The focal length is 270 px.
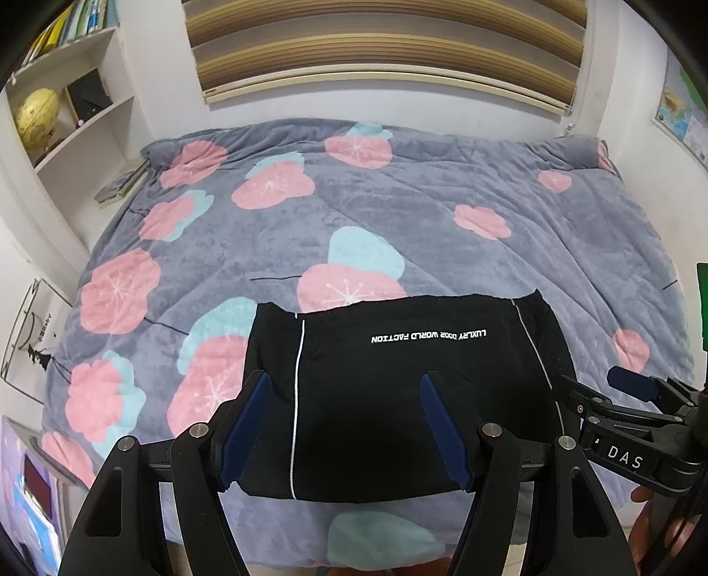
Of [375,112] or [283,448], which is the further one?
[375,112]

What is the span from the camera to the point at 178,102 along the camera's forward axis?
0.666 meters

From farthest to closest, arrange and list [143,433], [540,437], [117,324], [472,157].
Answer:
[472,157] → [117,324] → [143,433] → [540,437]

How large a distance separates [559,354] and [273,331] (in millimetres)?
452

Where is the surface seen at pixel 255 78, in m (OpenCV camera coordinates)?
(-0.313, -0.734, 0.633)

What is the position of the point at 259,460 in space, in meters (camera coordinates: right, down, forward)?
(-0.112, 0.196, 0.284)

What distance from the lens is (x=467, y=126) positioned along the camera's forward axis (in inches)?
30.82

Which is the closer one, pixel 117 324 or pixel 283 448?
pixel 283 448

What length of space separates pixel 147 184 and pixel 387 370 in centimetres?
107.3

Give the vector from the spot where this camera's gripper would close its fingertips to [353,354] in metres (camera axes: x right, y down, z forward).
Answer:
(0.005, 0.036, 0.235)

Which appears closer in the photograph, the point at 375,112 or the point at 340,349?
the point at 340,349

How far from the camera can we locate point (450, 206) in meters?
0.639

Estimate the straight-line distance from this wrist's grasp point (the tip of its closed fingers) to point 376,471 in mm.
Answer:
228

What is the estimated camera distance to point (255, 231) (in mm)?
597

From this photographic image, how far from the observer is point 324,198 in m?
0.654

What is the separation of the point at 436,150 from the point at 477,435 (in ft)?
2.918

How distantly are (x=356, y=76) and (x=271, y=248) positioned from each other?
63.4 cm

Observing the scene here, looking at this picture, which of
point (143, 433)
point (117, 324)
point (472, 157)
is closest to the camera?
point (143, 433)

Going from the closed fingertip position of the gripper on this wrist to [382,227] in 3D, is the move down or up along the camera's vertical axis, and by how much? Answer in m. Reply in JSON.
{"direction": "up", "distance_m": 0.202}

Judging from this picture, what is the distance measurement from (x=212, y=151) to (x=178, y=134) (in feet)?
0.746

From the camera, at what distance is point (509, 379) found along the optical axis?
333mm

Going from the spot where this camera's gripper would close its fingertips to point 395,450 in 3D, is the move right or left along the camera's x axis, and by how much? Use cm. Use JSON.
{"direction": "right", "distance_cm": 5.5}

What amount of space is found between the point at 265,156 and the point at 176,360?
685mm

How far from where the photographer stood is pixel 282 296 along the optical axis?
0.509 metres

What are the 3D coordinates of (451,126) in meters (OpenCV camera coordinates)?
(0.366, -0.638, 0.794)

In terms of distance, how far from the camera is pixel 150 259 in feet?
1.893

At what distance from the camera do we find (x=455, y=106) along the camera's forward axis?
2.382ft
